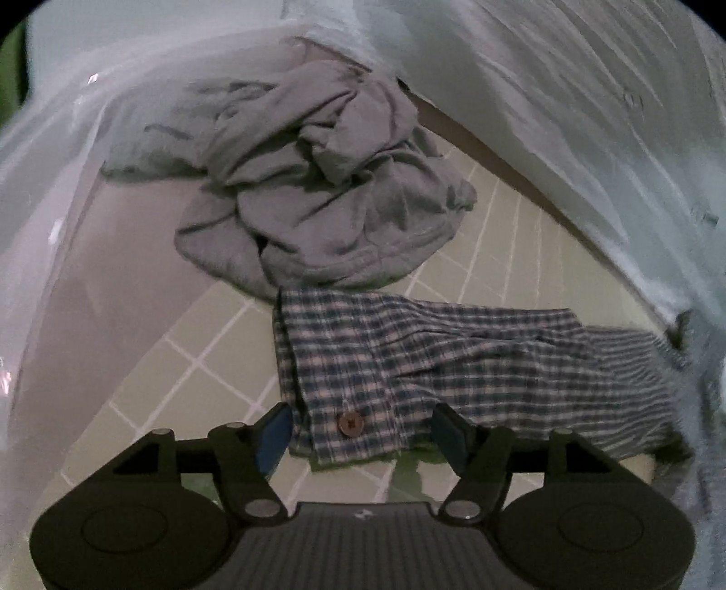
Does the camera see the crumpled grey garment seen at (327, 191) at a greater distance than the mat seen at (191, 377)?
yes
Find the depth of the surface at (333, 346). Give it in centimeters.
17.6 cm
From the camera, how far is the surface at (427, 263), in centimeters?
26.1 cm
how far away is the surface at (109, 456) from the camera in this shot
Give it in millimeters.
112 mm
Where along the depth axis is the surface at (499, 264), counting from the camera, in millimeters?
301 mm
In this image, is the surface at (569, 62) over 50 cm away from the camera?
no
